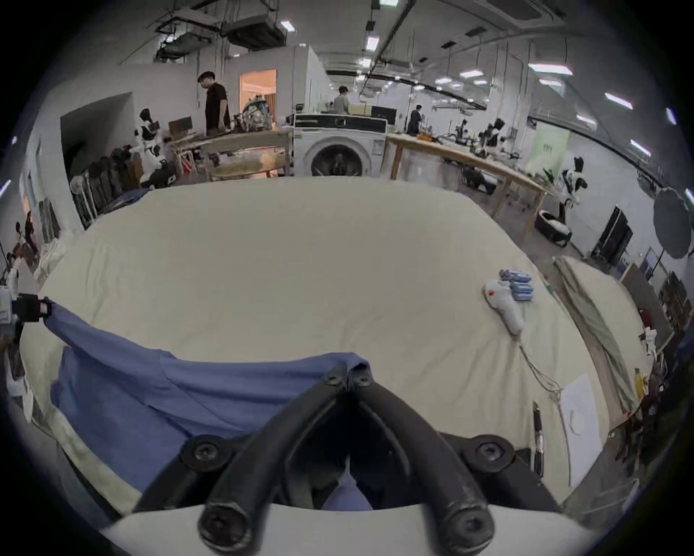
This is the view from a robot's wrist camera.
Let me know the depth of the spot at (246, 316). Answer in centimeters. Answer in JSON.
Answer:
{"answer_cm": 30.6}
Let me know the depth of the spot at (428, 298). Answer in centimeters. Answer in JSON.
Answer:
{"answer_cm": 36.5}
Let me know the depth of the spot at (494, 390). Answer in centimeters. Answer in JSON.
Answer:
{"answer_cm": 23.3}
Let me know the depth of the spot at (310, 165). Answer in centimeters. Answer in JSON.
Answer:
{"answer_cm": 124.8}
